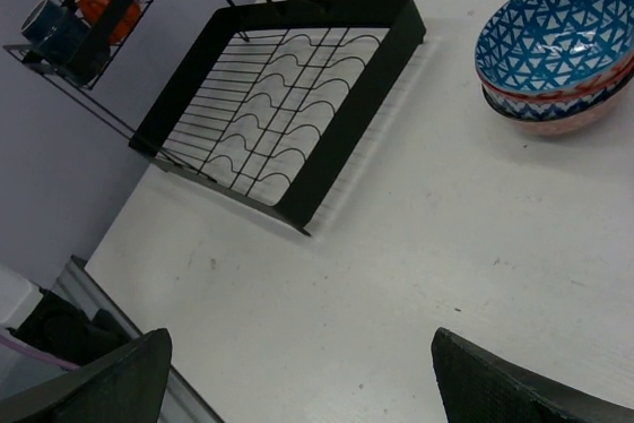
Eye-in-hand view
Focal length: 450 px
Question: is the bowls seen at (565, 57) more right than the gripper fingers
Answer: Yes

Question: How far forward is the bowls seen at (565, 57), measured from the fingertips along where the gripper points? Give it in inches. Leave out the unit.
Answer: 11.5

